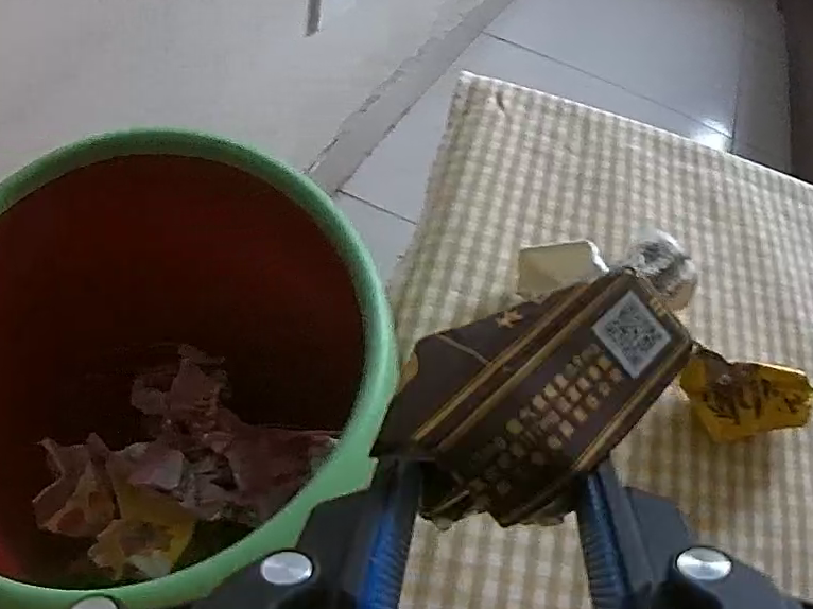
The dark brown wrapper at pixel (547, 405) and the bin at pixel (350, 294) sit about 19.9 centimeters from each other.
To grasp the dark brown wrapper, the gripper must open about 3.6 centimeters.
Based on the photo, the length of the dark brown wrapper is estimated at 5.7 centimeters.
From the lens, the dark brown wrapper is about 10.5 centimeters away.
